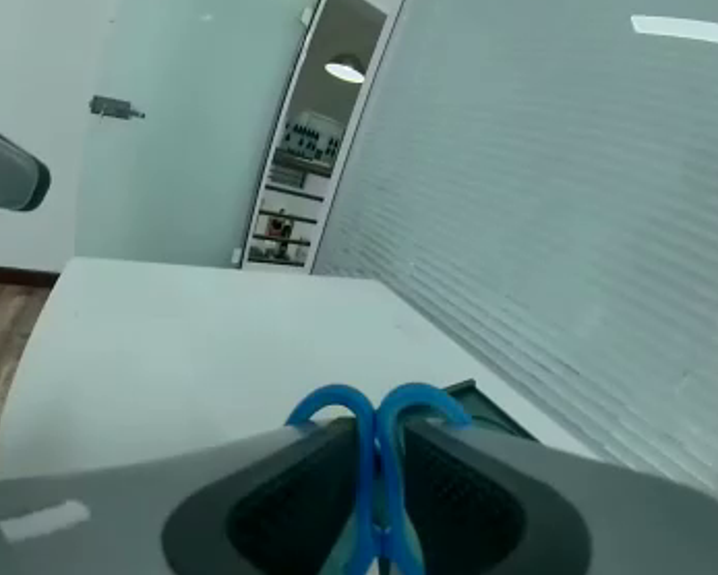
How far is the spot at (472, 44) from the blue handles at (381, 420)? Roughly is fine. My estimate is 31 inches.
Report the depth value at the blue handles at (381, 420). Roughly is fine. It's roughly 4 inches from the lens.
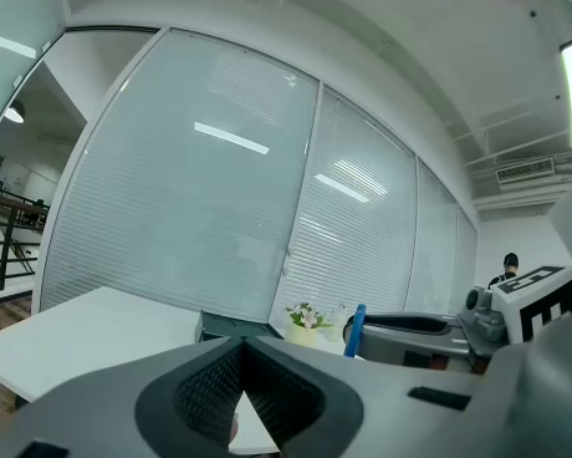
How far is the box at (231, 327) from the spot at (198, 224)? Roughly is fine. My estimate is 19 inches.
Report the depth value at the box at (231, 327). Roughly is fine. It's roughly 20 inches from the lens.
